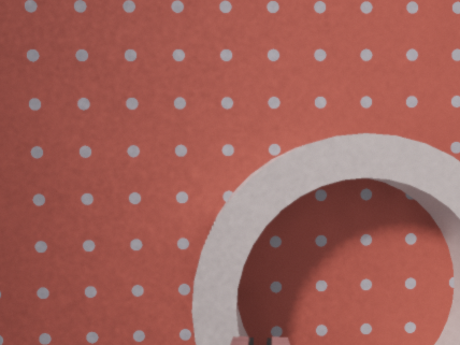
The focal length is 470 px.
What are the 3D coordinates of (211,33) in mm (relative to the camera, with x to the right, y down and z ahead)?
(-6, -45, 158)

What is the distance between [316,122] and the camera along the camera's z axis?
158 mm

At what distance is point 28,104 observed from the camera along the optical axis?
159 mm

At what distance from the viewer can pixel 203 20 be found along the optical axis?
0.518ft

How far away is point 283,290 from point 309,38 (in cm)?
8.5

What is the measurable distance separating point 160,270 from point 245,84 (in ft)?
0.224

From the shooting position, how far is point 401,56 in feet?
0.516

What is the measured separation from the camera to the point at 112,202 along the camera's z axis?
15.9 centimetres

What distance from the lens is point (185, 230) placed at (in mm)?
159

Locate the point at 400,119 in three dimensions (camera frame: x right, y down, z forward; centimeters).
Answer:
(5.8, -1.8, 15.7)

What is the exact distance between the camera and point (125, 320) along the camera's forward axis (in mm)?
159

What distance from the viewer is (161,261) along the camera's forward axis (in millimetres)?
159

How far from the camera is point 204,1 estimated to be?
0.518ft

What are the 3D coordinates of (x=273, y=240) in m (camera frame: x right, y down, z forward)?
(0.015, 0.023, 0.158)
